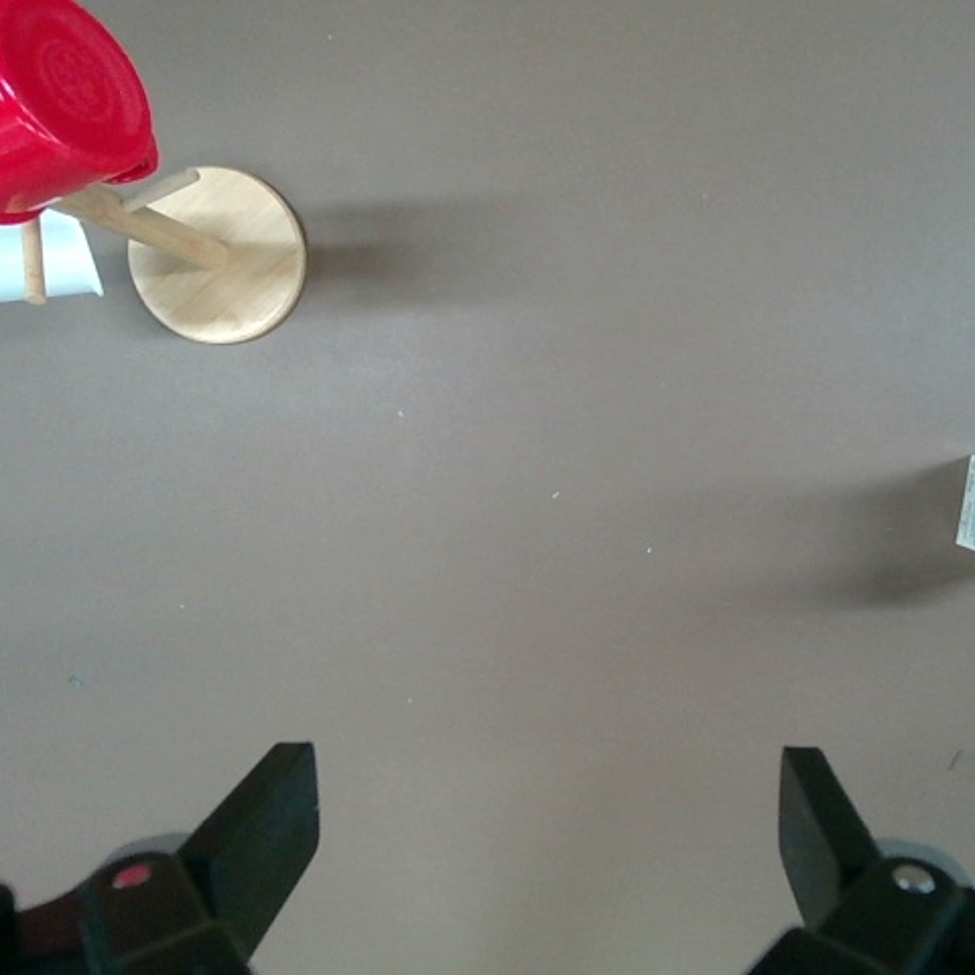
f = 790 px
Tell me the horizontal and vertical moves to align the end effector with the red cup at (39,100).
(1) left 19.3 cm / down 19.5 cm (2) right 19.3 cm / up 19.5 cm (3) left 19.3 cm / up 19.5 cm (4) right 19.3 cm / down 19.5 cm
Answer: 3
How deep is the red cup at (39,100) relative to the fingertips, in the gripper's pointing direction?
(1) 13.7 cm (2) 8.0 cm
Answer: 1
